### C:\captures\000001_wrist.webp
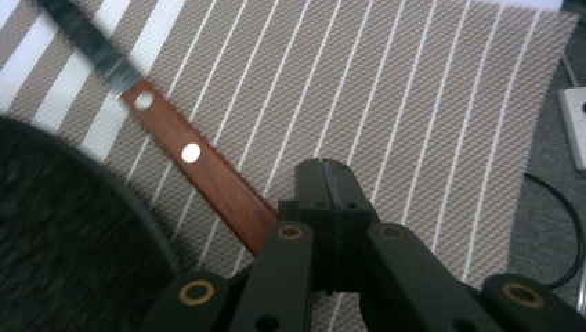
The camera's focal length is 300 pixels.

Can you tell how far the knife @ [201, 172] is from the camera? about 0.091 m
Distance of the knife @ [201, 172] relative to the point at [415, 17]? about 0.109 m
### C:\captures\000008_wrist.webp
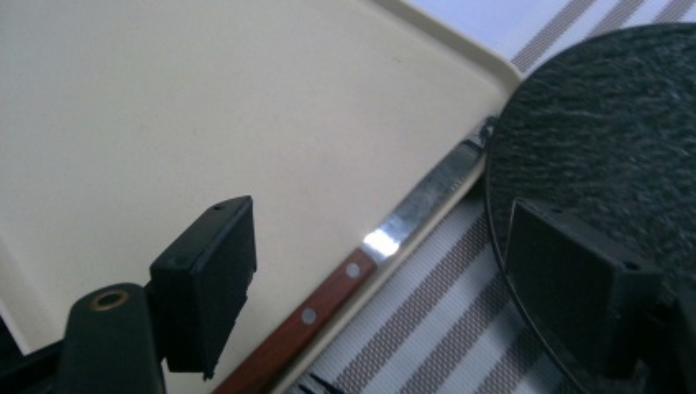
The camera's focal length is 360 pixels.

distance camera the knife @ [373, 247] about 0.169 m
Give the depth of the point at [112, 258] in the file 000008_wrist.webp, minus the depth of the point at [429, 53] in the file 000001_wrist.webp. 0.059 m
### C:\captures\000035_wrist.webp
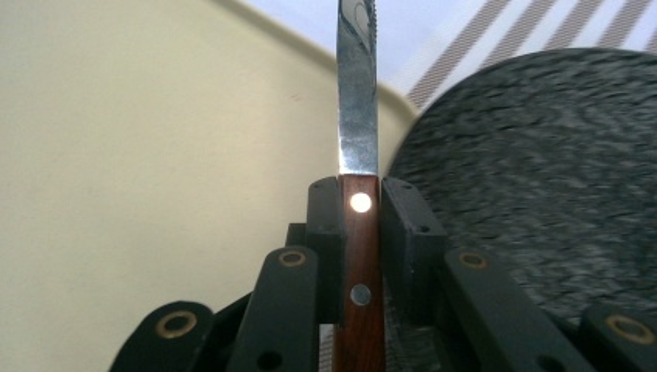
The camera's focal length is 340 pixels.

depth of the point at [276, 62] about 0.210 m
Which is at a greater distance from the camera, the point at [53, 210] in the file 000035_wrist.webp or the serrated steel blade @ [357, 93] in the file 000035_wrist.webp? the point at [53, 210] in the file 000035_wrist.webp
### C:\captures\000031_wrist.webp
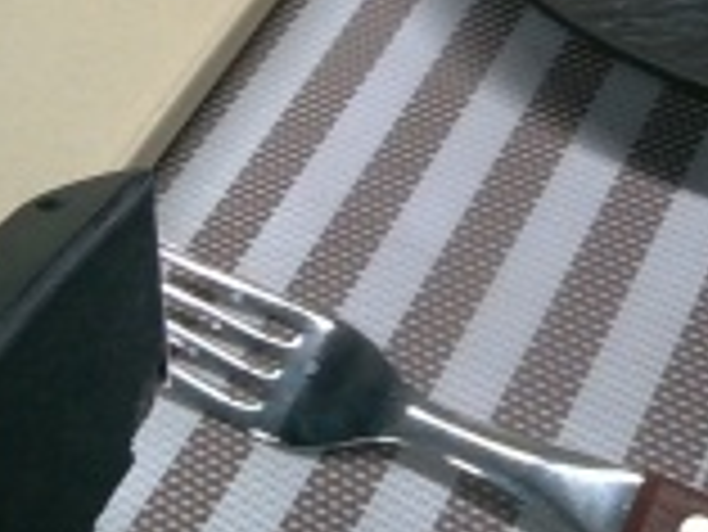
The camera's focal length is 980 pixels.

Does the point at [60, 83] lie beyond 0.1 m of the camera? yes
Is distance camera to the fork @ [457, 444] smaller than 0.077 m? no
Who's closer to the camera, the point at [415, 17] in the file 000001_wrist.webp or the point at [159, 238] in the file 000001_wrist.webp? the point at [159, 238] in the file 000001_wrist.webp
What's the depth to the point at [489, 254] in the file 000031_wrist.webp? about 0.182 m
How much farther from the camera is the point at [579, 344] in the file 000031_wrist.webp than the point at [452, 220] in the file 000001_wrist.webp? 0.062 m
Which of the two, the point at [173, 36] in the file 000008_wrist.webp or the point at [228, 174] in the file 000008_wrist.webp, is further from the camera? the point at [173, 36] in the file 000008_wrist.webp
